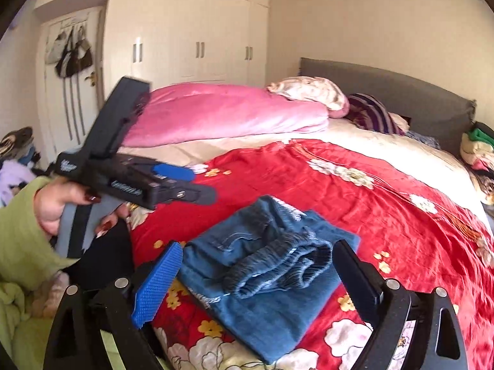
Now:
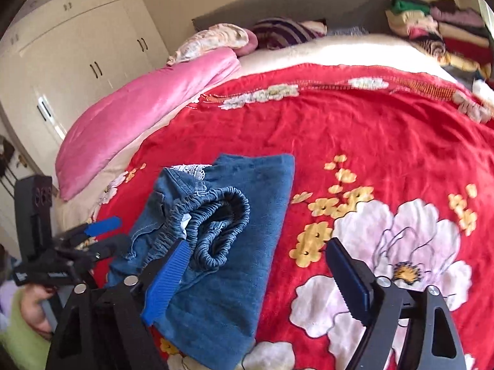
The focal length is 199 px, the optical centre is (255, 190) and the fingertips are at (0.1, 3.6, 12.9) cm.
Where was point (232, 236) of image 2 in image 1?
[317, 273]
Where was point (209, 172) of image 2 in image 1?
[303, 219]
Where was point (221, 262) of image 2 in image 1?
[304, 286]
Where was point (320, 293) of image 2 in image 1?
[347, 330]
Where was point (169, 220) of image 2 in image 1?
[281, 242]
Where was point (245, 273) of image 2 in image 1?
[311, 300]
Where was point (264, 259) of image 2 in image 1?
[326, 296]
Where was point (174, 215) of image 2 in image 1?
[290, 242]
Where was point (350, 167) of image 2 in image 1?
[388, 263]
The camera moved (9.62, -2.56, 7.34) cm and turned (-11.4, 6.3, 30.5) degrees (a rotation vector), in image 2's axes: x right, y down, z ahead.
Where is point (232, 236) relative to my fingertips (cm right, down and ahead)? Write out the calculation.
Same point in image 1: (317, 273)
Lens distortion: too large to triangulate
Estimated depth ~ 16.0 cm
Right of the camera = (x - centre x) * depth / focal length = (232 - 255) * 16.0 / 199 = -1.8 cm
Down from the camera = (y - centre y) * depth / focal length = (236 - 190) * 16.0 / 199 = 3.7 cm
Offset = (right, down, depth) - fingertips = (-1.8, 3.7, 16.0) - (0.1, 3.6, 12.9) = (-1.9, 0.1, 3.1) cm
Between the fingers? no
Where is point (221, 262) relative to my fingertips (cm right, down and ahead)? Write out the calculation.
Same point in image 1: (304, 286)
Lens distortion: too large to triangulate
Estimated depth ~ 14.8 cm
Right of the camera ~ -2.7 cm
Down from the camera ~ 5.7 cm
Offset = (right, down, depth) - fingertips = (-2.7, 5.7, 14.8) - (0.1, 3.6, 12.9) = (-2.8, 2.1, 1.9) cm
Between the fingers? no
